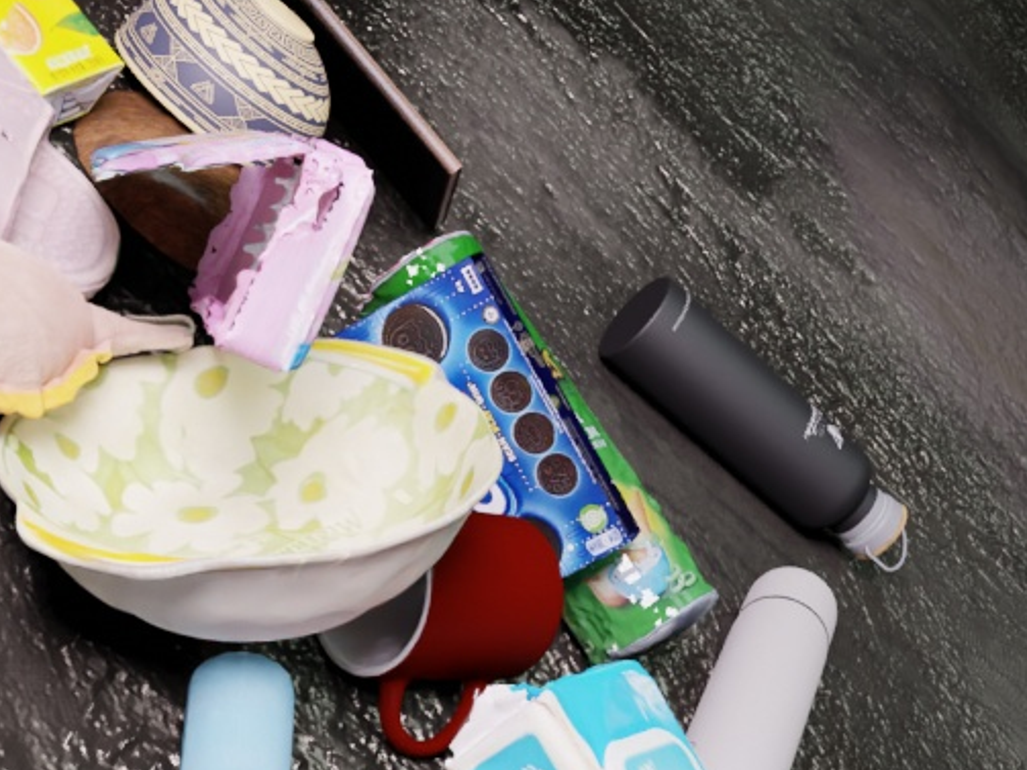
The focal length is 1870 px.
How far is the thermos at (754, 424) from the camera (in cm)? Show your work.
Opposite edges: (623, 306), (903, 558)
Real size across the line of sight ≈ 22.5 cm
Size in the image = √((903 - 623)² + (558 - 306)²) = 377 px
Distance = focal length × real size / size in the image = 1870 × 22.5 / 377 = 111.6 cm
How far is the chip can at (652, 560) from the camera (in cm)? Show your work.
Opposite edges: (396, 265), (675, 637)
Real size across the line of sight ≈ 22.8 cm
Size in the image = √((675 - 396)² + (637 - 265)²) = 465 px
Distance = focal length × real size / size in the image = 1870 × 22.8 / 465 = 91.7 cm
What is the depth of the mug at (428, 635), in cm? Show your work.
Opposite edges: (378, 698), (558, 552)
Real size across the line of sight ≈ 9.9 cm
Size in the image = √((558 - 378)² + (698 - 552)²) = 232 px
Distance = focal length × real size / size in the image = 1870 × 9.9 / 232 = 79.8 cm
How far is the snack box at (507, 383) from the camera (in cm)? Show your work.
Opposite edges: (393, 269), (615, 555)
Real size across the line of sight ≈ 16.7 cm
Size in the image = √((615 - 393)² + (555 - 269)²) = 362 px
Distance = focal length × real size / size in the image = 1870 × 16.7 / 362 = 86.3 cm
